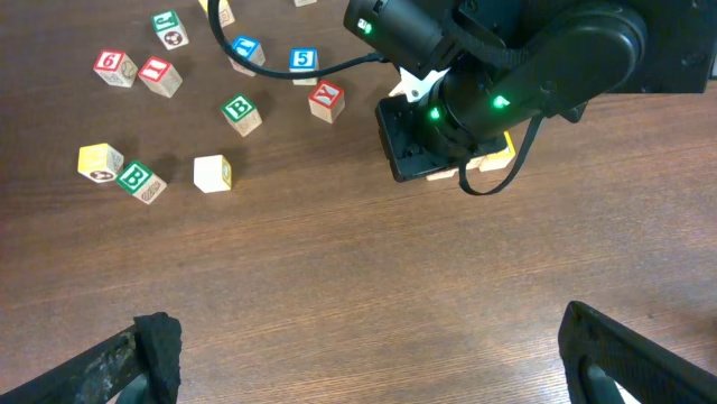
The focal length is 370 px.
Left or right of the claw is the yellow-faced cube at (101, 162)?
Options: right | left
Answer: left
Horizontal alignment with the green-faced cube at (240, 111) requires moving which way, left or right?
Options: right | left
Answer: left
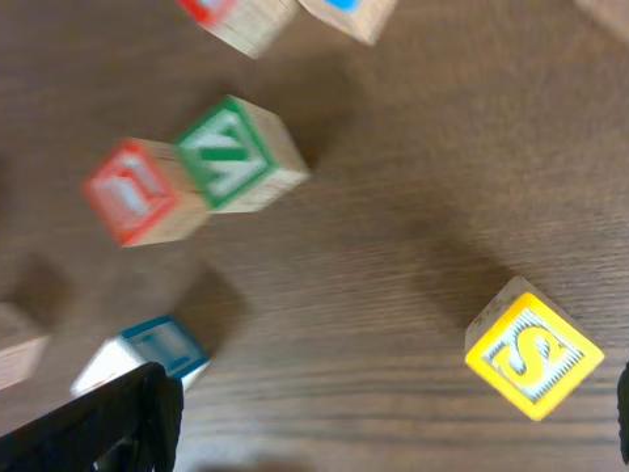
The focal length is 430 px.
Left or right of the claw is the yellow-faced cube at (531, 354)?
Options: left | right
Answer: right
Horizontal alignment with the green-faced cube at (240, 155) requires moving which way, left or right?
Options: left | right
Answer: left
